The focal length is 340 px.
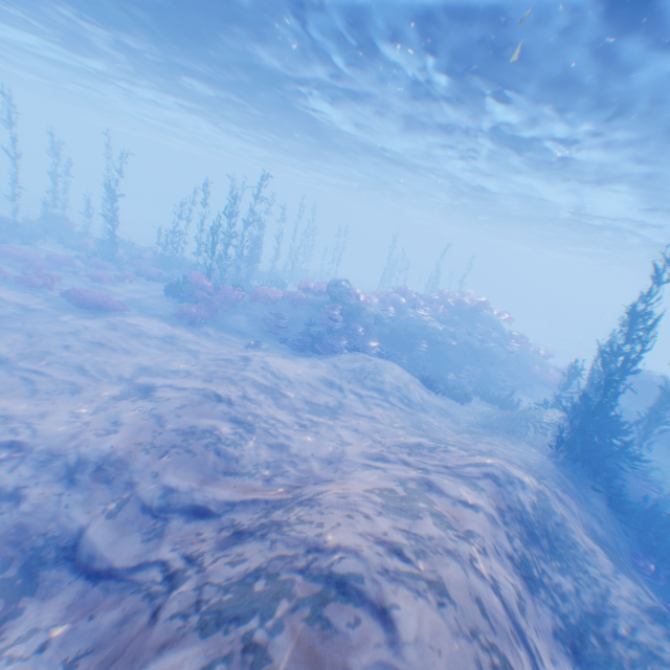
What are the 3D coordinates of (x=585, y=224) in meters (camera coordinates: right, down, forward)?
(22.18, -9.77, 29.64)

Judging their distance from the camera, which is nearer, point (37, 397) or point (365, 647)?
point (365, 647)

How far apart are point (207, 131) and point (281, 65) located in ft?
88.0

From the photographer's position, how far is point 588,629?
523 centimetres

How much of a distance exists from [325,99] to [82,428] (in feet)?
63.2

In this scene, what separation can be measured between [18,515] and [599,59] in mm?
16893

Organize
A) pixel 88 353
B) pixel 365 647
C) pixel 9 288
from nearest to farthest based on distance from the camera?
1. pixel 365 647
2. pixel 88 353
3. pixel 9 288

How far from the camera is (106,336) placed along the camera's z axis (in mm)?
12688

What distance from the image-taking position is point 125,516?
543cm

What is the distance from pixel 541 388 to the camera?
2156cm

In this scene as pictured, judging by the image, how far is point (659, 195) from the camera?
1811 centimetres

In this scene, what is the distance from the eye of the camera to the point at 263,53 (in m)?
15.1

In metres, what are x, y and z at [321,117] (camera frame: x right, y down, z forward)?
(-0.84, -13.96, 21.53)

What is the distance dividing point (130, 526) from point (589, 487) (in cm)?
1114

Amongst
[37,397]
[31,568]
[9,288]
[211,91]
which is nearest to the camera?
[31,568]

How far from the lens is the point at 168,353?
41.9 ft

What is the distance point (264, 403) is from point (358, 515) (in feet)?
19.2

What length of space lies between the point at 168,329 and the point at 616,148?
21046 mm

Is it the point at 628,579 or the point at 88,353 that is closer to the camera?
the point at 628,579

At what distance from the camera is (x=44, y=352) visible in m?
10.8

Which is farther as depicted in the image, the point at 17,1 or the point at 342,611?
the point at 17,1

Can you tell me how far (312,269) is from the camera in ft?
166

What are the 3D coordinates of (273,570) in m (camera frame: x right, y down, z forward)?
(-0.63, 2.42, 3.46)
